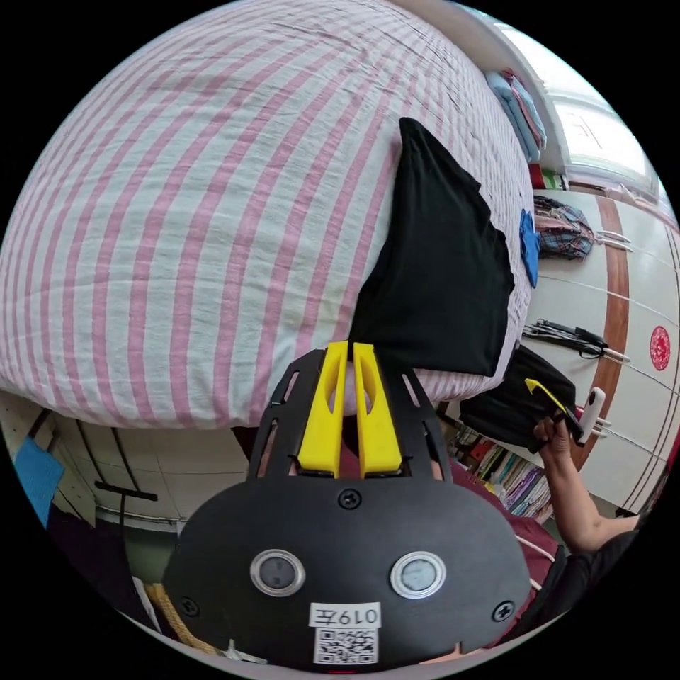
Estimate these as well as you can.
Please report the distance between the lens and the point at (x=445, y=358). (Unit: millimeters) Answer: 269 mm
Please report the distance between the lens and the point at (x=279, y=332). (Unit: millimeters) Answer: 156 mm
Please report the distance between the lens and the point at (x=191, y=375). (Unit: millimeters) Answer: 120 mm
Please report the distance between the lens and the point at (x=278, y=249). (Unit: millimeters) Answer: 135 mm
